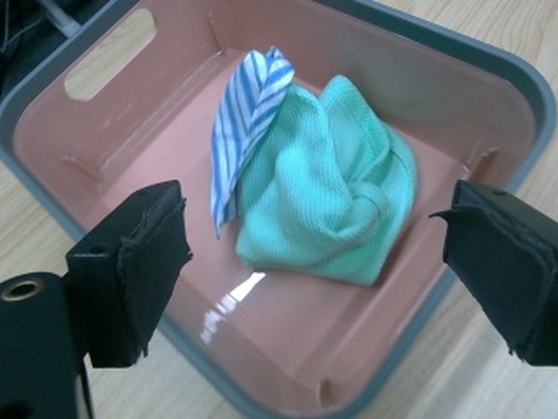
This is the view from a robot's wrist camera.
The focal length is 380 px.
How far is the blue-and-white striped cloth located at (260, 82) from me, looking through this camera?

230 mm

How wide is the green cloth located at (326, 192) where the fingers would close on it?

102 mm

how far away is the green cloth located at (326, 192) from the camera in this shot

220 mm

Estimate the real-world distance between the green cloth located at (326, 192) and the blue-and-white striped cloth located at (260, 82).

78 mm

